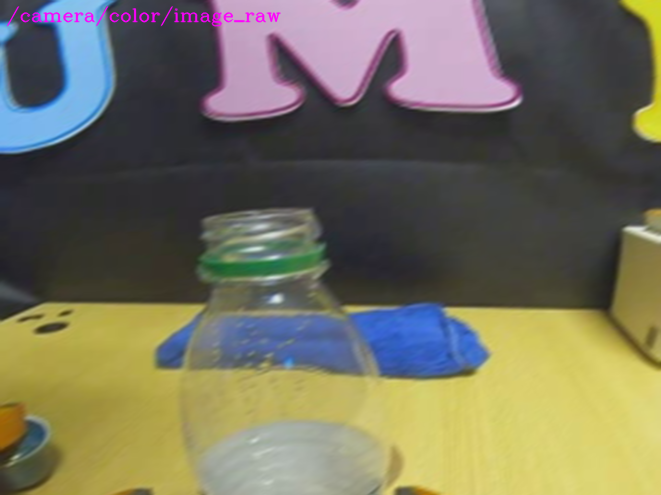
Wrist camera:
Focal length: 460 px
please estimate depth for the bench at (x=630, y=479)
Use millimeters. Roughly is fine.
I'd estimate 227 millimetres.

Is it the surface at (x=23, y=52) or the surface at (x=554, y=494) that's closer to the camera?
That would be the surface at (x=554, y=494).

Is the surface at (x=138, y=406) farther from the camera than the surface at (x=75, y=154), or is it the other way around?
I think the surface at (x=75, y=154).

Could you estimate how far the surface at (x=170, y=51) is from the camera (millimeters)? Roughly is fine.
The camera is 487 millimetres from the surface at (x=170, y=51).

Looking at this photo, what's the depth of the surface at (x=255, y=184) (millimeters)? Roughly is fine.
It's about 574 millimetres away.

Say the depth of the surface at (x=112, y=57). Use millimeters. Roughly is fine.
I'd estimate 488 millimetres.

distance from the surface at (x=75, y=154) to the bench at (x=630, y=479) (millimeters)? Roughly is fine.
I'd say 738 millimetres.

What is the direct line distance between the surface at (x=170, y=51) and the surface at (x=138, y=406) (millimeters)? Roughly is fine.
Approximately 471 millimetres.

